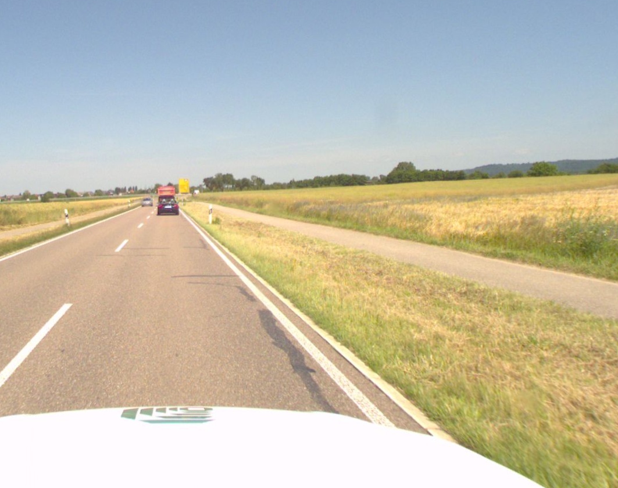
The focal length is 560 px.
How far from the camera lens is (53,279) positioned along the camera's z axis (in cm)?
966

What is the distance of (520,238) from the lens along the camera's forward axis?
16.9 m

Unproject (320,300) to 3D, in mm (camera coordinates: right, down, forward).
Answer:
(67, 733, 7968)

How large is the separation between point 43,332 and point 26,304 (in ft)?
5.88

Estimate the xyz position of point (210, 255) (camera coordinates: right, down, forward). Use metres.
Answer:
(-2.58, 0.31, 14.38)

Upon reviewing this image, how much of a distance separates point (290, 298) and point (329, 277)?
217 centimetres

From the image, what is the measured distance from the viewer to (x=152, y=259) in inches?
521

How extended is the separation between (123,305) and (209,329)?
5.86 feet

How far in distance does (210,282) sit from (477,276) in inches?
200

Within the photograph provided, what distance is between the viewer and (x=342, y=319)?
22.7 ft

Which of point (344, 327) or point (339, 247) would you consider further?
point (339, 247)

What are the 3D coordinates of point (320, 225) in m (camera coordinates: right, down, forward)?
(0.34, -0.95, 29.61)

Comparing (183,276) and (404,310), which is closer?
(404,310)

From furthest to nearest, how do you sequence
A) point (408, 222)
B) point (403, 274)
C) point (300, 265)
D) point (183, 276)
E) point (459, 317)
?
1. point (408, 222)
2. point (300, 265)
3. point (403, 274)
4. point (183, 276)
5. point (459, 317)

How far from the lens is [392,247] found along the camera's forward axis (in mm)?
17459

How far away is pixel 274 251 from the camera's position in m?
14.8

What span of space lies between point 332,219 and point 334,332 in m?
25.4

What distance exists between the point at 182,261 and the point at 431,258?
5987 mm

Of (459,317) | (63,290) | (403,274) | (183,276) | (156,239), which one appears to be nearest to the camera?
(459,317)

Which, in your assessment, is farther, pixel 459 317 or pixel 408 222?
pixel 408 222

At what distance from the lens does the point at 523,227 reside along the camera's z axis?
17315mm

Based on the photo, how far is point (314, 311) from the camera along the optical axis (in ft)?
24.7

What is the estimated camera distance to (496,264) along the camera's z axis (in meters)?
14.0
